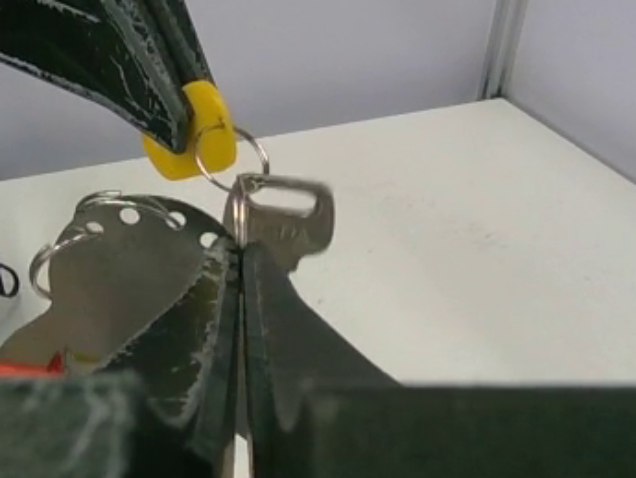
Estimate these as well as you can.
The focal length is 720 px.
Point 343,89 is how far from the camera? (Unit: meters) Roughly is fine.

0.96 m

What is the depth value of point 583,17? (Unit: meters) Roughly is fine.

0.89 m

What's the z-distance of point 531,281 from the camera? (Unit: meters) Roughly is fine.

0.69 m

